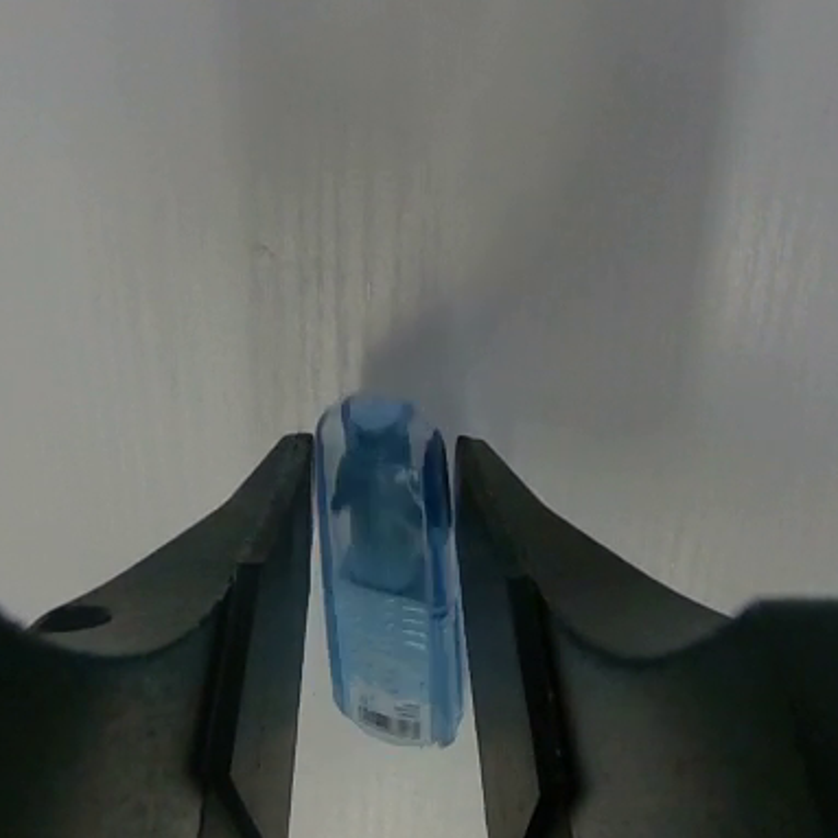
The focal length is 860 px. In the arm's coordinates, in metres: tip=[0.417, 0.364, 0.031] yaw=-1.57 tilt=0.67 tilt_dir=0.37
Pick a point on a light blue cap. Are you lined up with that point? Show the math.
Light blue cap: at (390, 576)
Where the gripper would land if it went straight down: (383, 455)
Offset right in the picture ≈ 0.003 m
Offset up in the picture ≈ -0.019 m
Picture right, in the arm's axes = (cos(yaw), sin(yaw)) = (cos(-1.57), sin(-1.57)) = (0.001, -1.000)
Picture up, in the arm's axes = (-sin(yaw), cos(yaw)) = (1.000, 0.001)
Move = offset right × picture right + offset up × picture up = 0.003 × (0.001, -1.000) + (-0.019) × (1.000, 0.001) = (-0.019, -0.003) m
Goal = tip + move = (0.417, 0.364) + (-0.019, -0.003) = (0.398, 0.361) m
Distance to move = √((-0.019)² + (-0.003)²) = 0.019 m
Lined up (within 0.02 m)? 0.019 < 0.02, so yes
